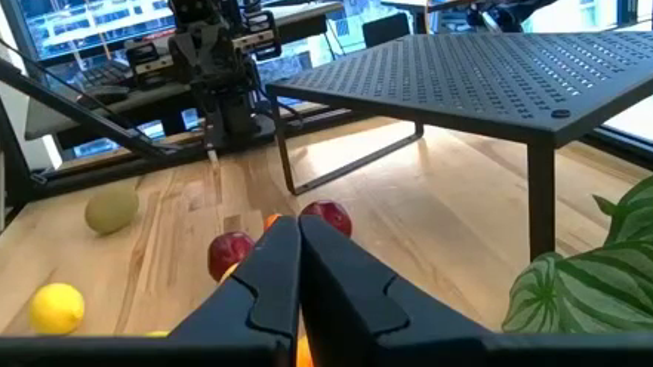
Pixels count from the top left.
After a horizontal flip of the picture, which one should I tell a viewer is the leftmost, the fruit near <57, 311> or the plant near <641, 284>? the plant
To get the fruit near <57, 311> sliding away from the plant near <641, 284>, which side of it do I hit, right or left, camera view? right
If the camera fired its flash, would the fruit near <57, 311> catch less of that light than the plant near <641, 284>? yes
